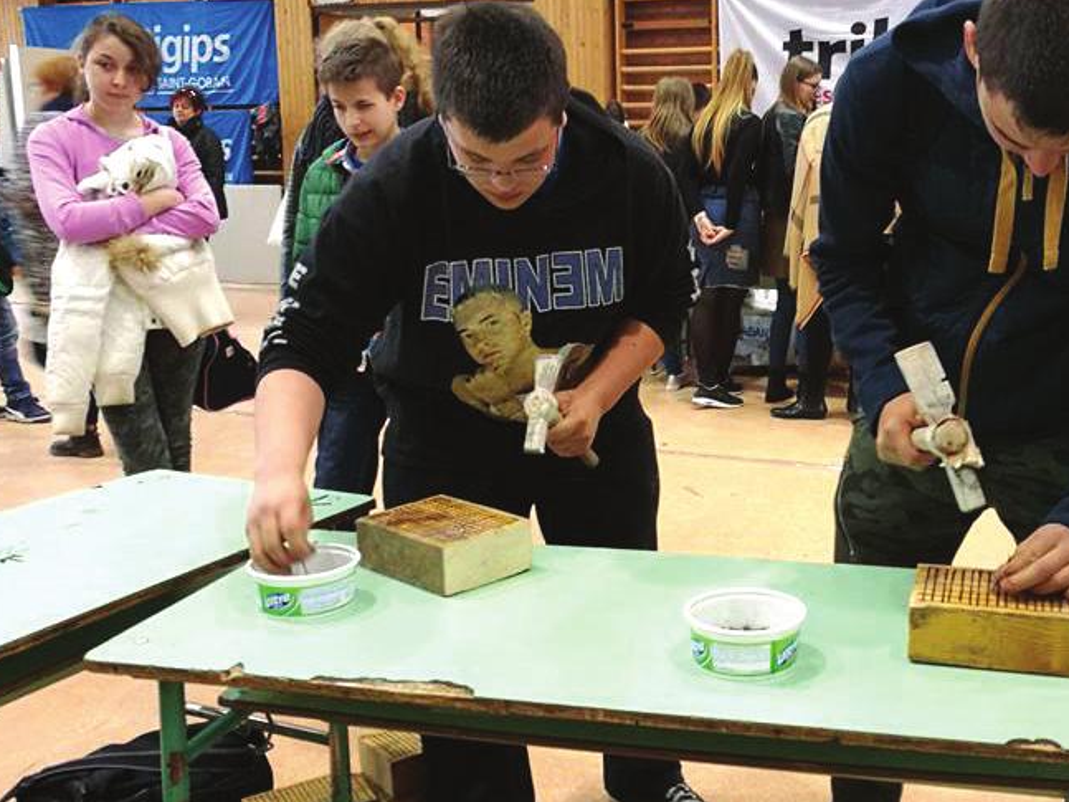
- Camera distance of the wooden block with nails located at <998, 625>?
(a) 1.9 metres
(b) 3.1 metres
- a
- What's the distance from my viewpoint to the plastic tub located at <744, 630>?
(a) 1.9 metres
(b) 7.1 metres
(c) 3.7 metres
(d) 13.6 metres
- a
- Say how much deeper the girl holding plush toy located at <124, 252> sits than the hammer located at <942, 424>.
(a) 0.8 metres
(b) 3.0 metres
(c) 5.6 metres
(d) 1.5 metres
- d
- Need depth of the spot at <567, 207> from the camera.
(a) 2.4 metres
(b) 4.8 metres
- a
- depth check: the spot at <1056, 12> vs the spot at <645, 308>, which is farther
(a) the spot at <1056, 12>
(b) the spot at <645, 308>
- b
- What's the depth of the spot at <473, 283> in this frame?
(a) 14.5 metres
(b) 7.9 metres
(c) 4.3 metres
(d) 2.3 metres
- d
